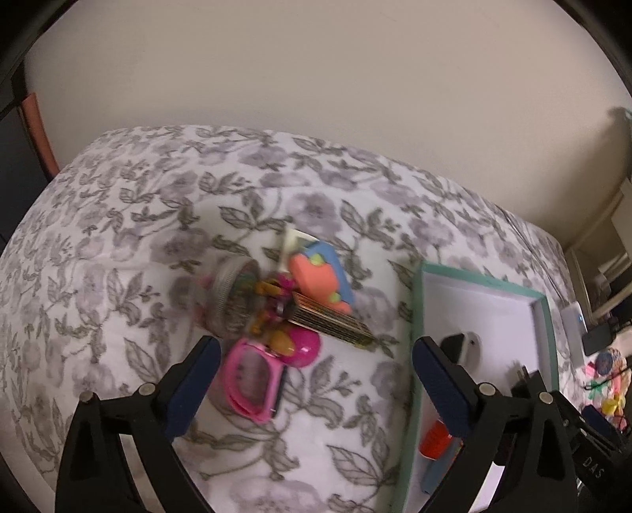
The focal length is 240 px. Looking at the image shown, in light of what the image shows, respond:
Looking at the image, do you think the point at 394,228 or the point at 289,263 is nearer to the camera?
the point at 289,263

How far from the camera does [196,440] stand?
0.151m

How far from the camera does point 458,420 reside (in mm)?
63

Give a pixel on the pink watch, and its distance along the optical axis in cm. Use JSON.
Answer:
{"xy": [253, 381], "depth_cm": 18.7}

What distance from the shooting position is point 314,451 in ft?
0.527

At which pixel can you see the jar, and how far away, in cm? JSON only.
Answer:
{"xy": [233, 302], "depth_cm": 17.4}

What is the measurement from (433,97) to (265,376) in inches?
17.66

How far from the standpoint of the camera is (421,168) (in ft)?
1.262

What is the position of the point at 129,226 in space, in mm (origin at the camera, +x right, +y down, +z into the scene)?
(-254, -62, 258)

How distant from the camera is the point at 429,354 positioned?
93mm

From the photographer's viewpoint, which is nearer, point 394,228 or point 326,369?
point 326,369

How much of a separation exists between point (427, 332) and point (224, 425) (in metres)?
0.210

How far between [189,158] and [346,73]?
0.980 feet

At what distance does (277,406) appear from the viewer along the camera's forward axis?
0.538 feet

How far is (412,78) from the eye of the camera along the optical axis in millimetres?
269

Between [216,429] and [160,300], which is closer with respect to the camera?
[216,429]

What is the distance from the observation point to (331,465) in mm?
155

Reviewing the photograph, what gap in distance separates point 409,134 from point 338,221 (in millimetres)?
229

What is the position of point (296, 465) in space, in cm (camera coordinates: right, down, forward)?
(-1.6, 15.9, 15.2)
